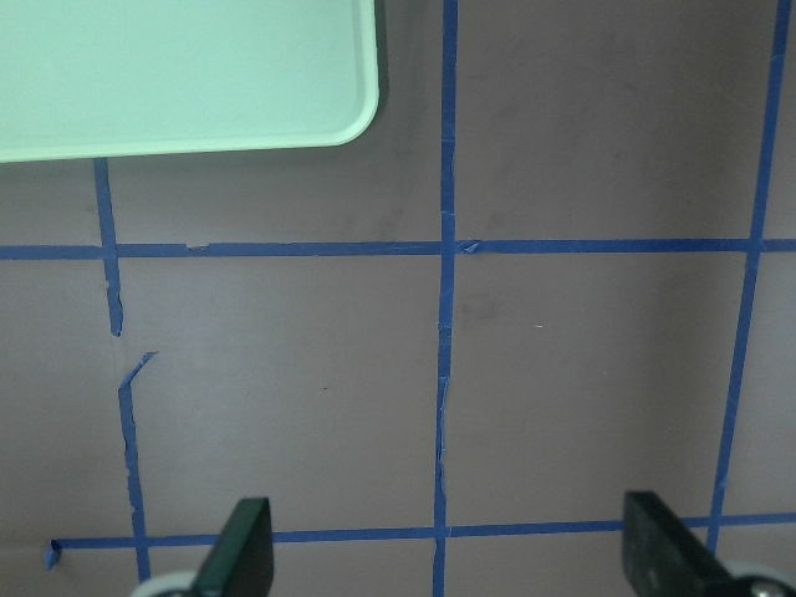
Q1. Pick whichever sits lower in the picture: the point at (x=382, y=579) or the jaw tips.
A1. The point at (x=382, y=579).

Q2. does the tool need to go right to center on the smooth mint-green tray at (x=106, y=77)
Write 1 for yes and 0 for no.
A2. 0

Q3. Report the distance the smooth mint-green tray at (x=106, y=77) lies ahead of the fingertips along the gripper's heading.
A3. Approx. 240 millimeters.

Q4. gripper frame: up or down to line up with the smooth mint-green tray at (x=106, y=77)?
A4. Up.

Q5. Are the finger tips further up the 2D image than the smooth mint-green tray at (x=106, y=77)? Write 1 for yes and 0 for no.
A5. 0.

